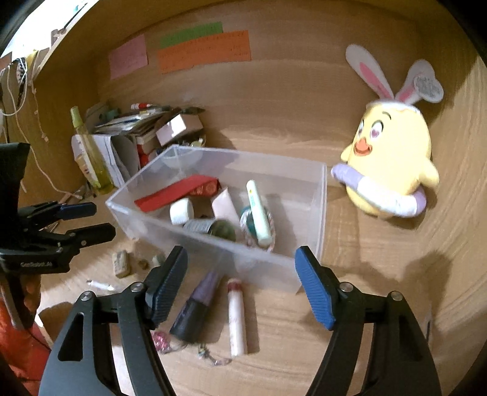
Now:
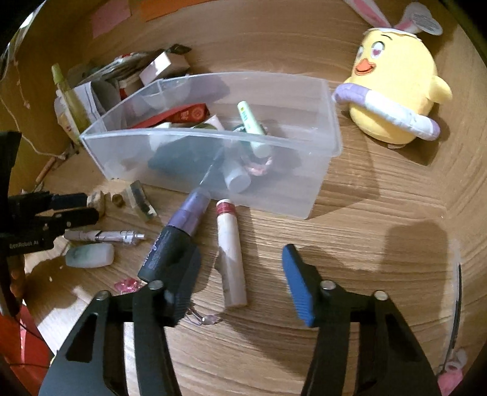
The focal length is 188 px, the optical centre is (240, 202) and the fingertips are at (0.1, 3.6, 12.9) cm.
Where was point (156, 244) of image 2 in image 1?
[183, 312]
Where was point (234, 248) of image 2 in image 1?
[240, 317]
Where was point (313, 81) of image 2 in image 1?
[314, 164]
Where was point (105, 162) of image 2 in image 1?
[127, 225]
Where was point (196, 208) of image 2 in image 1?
[212, 285]
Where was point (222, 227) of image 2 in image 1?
[231, 301]
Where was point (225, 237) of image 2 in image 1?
[234, 308]
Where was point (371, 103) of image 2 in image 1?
[361, 192]
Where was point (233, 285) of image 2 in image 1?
[238, 342]
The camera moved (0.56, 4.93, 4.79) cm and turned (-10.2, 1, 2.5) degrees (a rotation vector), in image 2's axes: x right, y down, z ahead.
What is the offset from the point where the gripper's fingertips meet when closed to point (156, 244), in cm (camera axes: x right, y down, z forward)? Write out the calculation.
In image 1: (183, 312)
Lens distortion: noticeable, but triangulation still works here
Corrected for the turn = (183, 312) rotated by (10.2, -1, -2.5) degrees = (188, 274)
Disparity in x = 188 - 156 = 32 px
Pixels from centre = 188 - 240 = -52 px
Depth = (focal length · move right - pixels from centre · move ahead) / disparity = (188 · 0.56 - (-52) · 4.79) / 32 = (105.28 - (-249.08)) / 32 = 354.36 / 32 = 11.1 cm
Right of the camera ≈ -5.4 cm
Down from the camera ≈ 2.7 cm
From the fingertips = (right, down, depth) - fingertips = (-5.4, 2.7, 11.1) - (0.1, 3.6, 12.9) = (-5.5, -0.9, -1.8) cm
Between the fingers? no
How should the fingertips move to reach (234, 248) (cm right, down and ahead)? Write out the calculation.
In image 1: (240, 317)
Lens distortion: too large to triangulate
Depth ≈ 12.7 cm
Right of the camera = (x - centre x) · depth / focal length = (234 - 240) · 12.7 / 188 = -0.4 cm
Down from the camera = (y - centre y) · depth / focal length = (248 - 202) · 12.7 / 188 = 3.1 cm
From the fingertips = (right, down, depth) - fingertips = (-0.4, 3.1, 12.7) - (0.1, 3.6, 12.9) = (-0.5, -0.5, -0.2) cm
Between the fingers? yes
